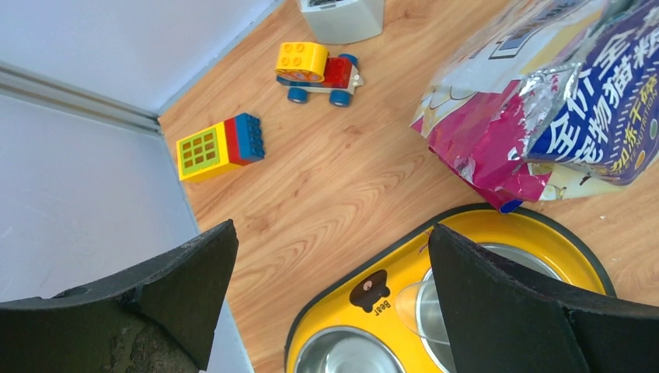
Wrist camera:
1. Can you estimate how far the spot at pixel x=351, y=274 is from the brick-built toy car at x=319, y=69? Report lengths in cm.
24.5 centimetres.
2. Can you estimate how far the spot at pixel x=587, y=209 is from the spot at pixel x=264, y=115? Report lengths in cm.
41.0 centimetres.
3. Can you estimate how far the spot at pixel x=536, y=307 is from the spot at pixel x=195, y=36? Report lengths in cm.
58.2 centimetres.
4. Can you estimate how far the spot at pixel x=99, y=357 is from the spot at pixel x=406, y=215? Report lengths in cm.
35.6 centimetres.
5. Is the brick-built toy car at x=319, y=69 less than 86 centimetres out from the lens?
Yes.
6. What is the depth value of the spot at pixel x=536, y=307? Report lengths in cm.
7.2 centimetres.
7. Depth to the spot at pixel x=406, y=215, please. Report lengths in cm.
39.5 centimetres.
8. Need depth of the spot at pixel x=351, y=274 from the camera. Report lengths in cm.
41.0 centimetres.
